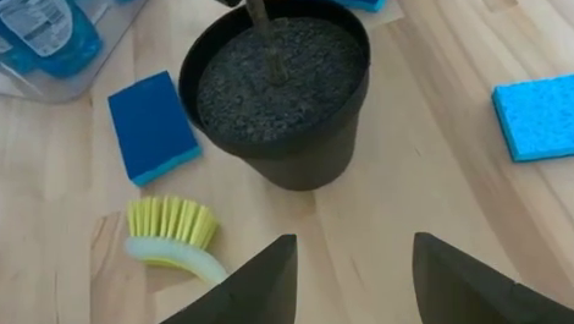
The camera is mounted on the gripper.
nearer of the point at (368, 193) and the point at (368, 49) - The point at (368, 49).
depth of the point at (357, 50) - 0.25 m.
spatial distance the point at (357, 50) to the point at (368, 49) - 0.02 m.
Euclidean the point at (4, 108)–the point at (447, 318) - 0.51 m.
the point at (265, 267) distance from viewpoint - 0.08 m.
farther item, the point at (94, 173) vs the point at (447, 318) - The point at (94, 173).
